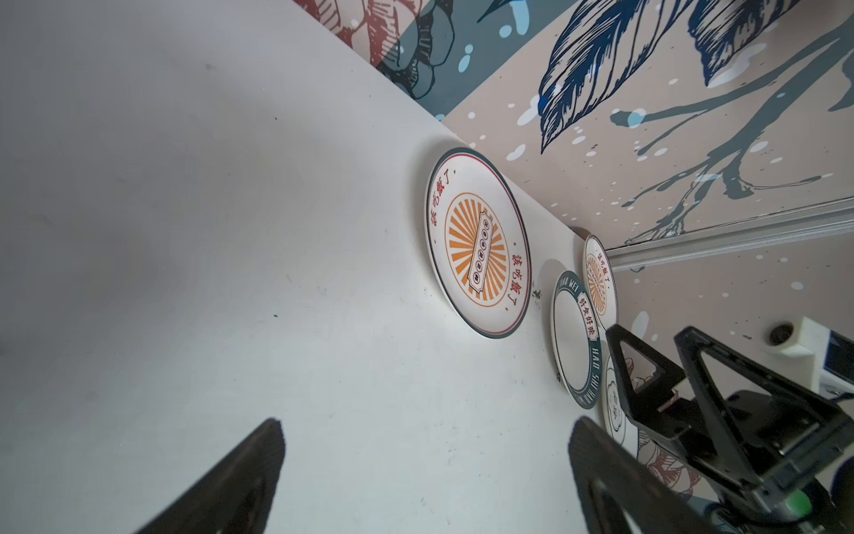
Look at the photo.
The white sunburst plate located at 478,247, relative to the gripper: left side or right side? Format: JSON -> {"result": "right"}
